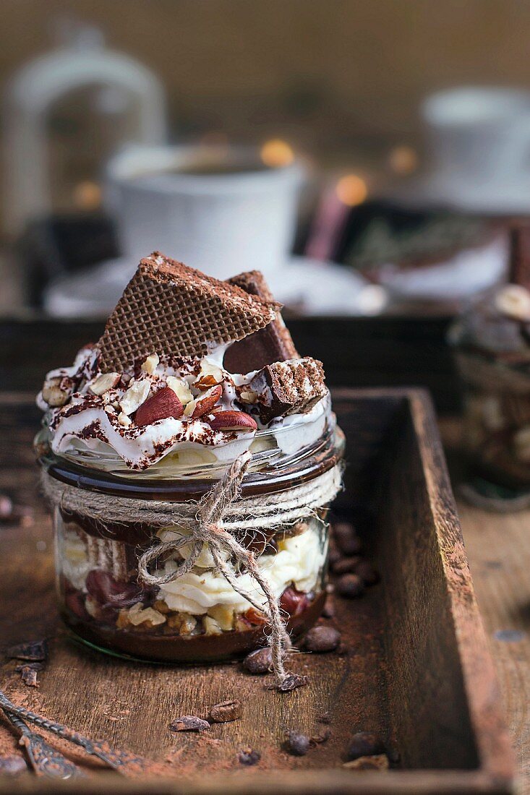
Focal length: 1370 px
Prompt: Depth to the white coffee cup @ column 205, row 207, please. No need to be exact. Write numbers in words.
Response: Six hundred forty-eight millimetres

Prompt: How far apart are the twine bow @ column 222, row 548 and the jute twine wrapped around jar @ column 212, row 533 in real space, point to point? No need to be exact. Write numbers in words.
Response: Eight millimetres

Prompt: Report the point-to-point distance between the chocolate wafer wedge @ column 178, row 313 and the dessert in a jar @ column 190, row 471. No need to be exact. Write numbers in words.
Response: Forty-nine millimetres

